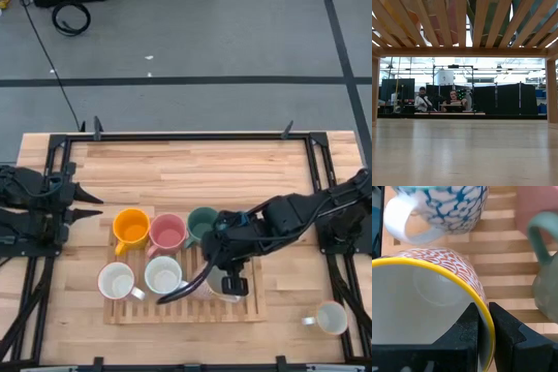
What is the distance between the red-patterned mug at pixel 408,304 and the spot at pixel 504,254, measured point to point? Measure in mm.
About 117 mm.
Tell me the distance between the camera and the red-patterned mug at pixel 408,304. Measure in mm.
About 144 mm.
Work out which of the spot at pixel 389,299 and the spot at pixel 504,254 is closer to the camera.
The spot at pixel 389,299.
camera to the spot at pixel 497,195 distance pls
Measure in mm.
About 201 mm.
